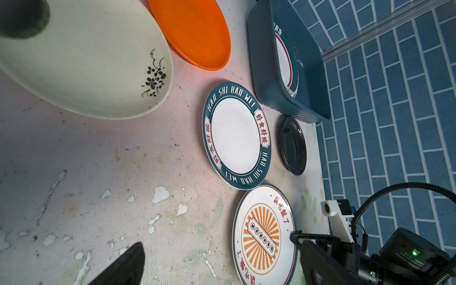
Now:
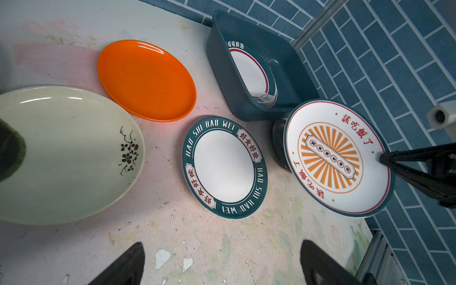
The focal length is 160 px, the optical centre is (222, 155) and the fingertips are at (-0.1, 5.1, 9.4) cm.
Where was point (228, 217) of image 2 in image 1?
[229, 183]
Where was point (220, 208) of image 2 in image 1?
[224, 172]
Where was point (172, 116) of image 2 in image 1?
[202, 64]
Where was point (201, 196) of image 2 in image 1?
[211, 153]
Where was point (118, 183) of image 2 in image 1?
[136, 103]
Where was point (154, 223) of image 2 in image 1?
[161, 158]
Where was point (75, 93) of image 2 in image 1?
out of view
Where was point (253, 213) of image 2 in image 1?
[249, 189]
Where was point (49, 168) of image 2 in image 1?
[69, 53]
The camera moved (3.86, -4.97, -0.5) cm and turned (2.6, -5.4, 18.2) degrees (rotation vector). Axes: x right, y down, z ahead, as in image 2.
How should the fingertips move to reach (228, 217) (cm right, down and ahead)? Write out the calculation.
In image 1: (229, 183)
Lens distortion: small
Corrected for the turn = (229, 183) rotated by (-2.6, 5.4, -18.2) degrees = (254, 185)
Parallax in y = 185 - 217 = -32 px
Pixels from centre = 185 - 155 = 30 px
Depth = (focal length × move down - pixels from centre × move ahead) / parallax = (160 × (-4.97) - 30 × (-0.5)) / (-32) = (-795.2 - (-15)) / (-32) = -780.2 / (-32) = 24.4 cm
Right of the camera ≈ 0.9 cm
Down from the camera ≈ 8.8 cm
From the fingertips = (right, down, depth) - fingertips = (0.9, 8.8, 24.4) - (-0.1, 5.1, 9.4) = (1.0, 3.7, 15.0) cm
Is that point where the fingertips would close? no
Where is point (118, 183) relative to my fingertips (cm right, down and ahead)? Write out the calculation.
In image 1: (136, 103)
Lens distortion: small, but non-square pixels can throw off triangulation
Estimated depth ≈ 20.0 cm
Right of the camera ≈ -13.0 cm
Down from the camera ≈ 3.3 cm
From the fingertips = (right, down, depth) - fingertips = (-13.0, 3.3, 20.0) - (-0.1, 5.1, 9.4) = (-12.9, -1.8, 10.6) cm
Is that point where the fingertips would close? no
